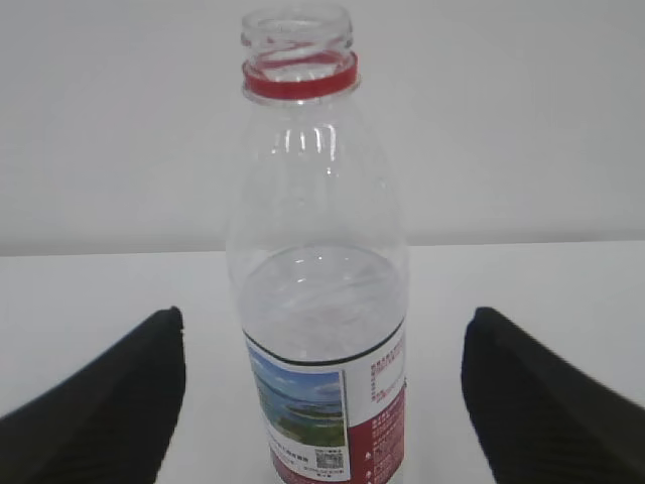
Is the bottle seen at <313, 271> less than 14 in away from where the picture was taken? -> Yep
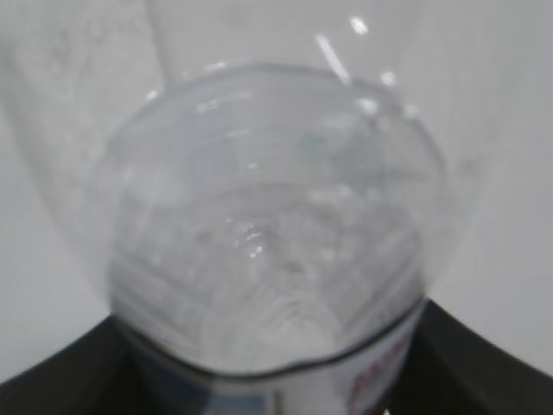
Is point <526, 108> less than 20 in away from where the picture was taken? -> Yep
